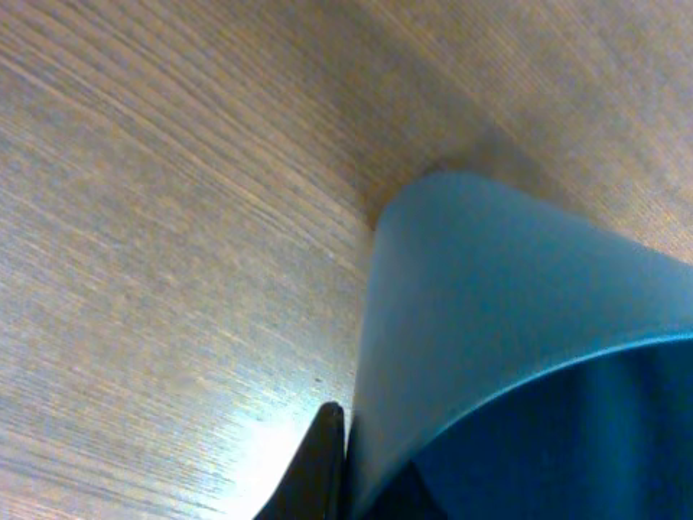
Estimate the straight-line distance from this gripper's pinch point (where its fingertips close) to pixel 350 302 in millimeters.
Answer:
145

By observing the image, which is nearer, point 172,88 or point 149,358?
point 172,88

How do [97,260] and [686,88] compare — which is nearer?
[97,260]

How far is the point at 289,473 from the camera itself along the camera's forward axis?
66mm

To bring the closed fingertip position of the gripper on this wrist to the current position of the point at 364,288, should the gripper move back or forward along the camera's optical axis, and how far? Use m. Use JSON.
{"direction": "forward", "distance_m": 0.144}

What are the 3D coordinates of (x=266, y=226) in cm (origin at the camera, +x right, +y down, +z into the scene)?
(-3.7, -1.6, 22.0)

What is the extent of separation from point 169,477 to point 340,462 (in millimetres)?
210

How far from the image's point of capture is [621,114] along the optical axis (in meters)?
0.248

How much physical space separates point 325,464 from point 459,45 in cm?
20.7

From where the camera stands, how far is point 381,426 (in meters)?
0.068

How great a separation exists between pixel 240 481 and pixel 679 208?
11.74 inches

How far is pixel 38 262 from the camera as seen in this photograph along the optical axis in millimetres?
201

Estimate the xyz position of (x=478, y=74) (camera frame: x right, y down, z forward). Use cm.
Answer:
(6.4, -8.9, 22.4)

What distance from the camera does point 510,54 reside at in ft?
0.738

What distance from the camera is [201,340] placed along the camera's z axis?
227 millimetres

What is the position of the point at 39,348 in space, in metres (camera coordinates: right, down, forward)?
(-0.137, 0.040, 0.211)

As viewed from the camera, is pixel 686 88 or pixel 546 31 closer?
pixel 546 31

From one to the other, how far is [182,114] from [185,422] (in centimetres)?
14.8

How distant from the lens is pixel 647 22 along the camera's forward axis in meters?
0.237

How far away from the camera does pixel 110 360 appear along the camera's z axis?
8.63 inches

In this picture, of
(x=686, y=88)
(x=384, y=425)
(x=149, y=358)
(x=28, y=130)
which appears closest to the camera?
(x=384, y=425)

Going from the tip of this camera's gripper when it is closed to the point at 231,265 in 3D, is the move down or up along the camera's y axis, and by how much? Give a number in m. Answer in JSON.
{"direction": "up", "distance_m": 0.032}

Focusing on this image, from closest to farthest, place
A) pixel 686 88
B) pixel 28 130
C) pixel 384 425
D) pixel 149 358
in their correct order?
pixel 384 425 < pixel 28 130 < pixel 149 358 < pixel 686 88

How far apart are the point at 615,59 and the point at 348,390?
0.734ft

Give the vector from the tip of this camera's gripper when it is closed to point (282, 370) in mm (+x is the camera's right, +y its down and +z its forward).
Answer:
(-34, 23, 146)

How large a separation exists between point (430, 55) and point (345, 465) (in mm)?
195

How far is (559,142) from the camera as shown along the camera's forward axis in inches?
9.58
